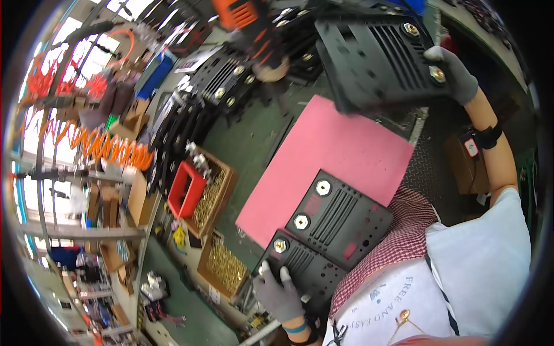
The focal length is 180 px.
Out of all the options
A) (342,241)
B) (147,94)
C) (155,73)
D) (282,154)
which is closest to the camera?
(342,241)

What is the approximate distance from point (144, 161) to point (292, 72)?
0.479 metres

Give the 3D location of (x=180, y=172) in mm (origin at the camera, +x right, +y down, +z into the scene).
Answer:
(-279, 0, 461)

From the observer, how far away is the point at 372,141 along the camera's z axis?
0.354 m

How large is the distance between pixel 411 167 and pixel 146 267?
1.604 m

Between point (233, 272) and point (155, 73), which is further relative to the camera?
point (155, 73)

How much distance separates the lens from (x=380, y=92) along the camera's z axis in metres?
0.179

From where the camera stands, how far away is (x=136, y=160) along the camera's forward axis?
395mm

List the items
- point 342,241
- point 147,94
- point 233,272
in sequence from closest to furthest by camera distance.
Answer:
point 342,241
point 233,272
point 147,94

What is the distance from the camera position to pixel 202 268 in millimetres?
521

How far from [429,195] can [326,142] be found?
0.979 meters

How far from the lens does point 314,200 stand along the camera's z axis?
1.187 ft

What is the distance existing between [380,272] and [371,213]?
13.4 cm

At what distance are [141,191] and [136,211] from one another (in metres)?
0.100

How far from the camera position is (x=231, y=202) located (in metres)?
0.451

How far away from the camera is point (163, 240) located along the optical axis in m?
0.624

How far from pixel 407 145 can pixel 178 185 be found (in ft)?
2.012

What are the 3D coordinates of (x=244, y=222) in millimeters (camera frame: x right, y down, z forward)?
(-80, 125, 423)

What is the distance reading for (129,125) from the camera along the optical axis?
2.323 feet

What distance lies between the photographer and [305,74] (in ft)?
1.332

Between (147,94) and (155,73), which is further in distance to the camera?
(147,94)

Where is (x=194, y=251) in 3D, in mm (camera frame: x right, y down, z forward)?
(-329, 317, 599)
